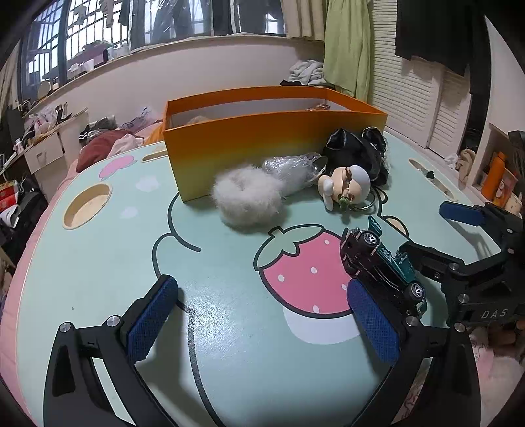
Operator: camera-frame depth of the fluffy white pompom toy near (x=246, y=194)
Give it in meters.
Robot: The depth is 0.134m.
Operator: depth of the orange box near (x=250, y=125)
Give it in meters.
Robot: The depth is 0.135m.
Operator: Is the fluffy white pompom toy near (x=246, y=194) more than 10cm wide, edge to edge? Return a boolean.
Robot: false
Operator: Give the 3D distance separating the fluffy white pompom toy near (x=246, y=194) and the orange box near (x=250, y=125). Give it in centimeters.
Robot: Just about 5.2cm.
